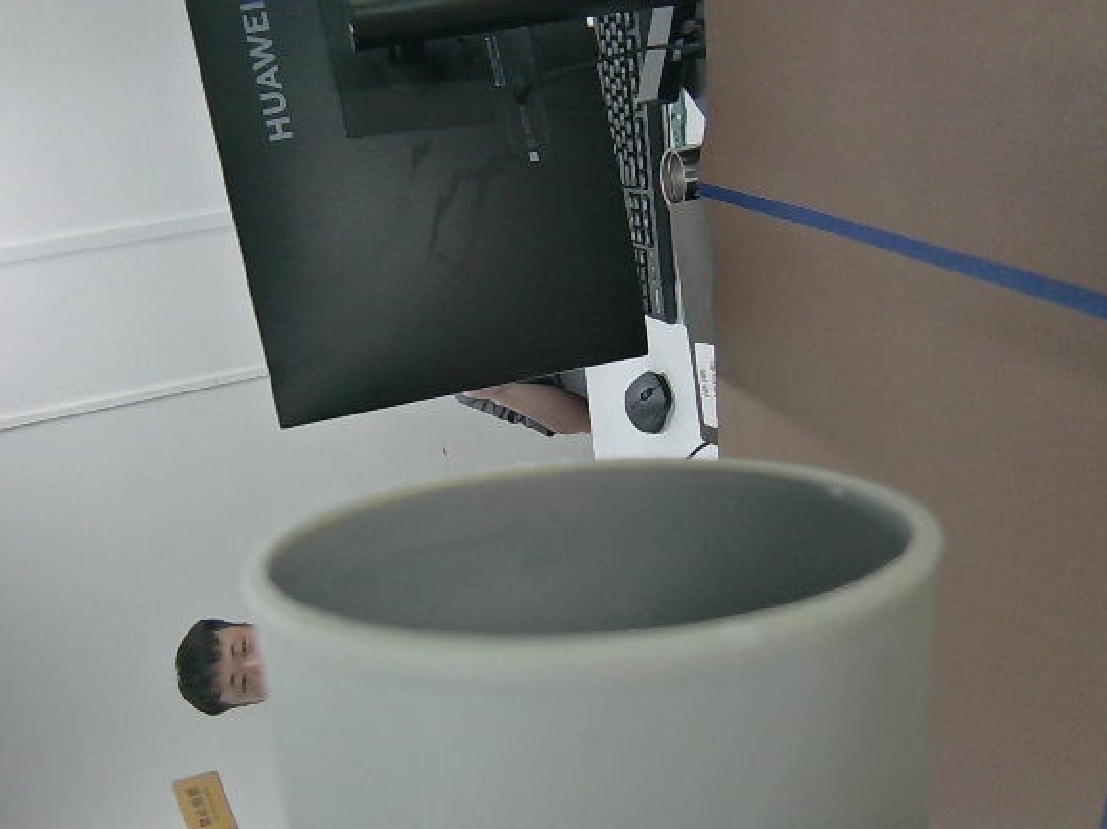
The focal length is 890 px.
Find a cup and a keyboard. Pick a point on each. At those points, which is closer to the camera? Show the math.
Cup: pixel (611, 689), depth ≈ 8.2 cm
Keyboard: pixel (635, 123), depth ≈ 95.6 cm
Compare the depths: 8.2 < 95.6
Closer: cup
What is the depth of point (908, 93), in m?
0.43
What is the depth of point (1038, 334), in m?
0.39
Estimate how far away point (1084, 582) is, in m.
0.40
